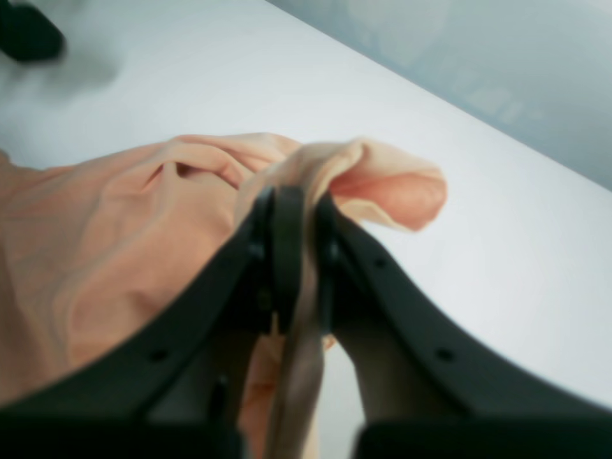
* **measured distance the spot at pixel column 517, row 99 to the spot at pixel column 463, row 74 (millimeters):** 89
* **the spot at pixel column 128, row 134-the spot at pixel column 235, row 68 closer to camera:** spot at pixel column 128, row 134
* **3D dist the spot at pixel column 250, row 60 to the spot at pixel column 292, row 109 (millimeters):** 99
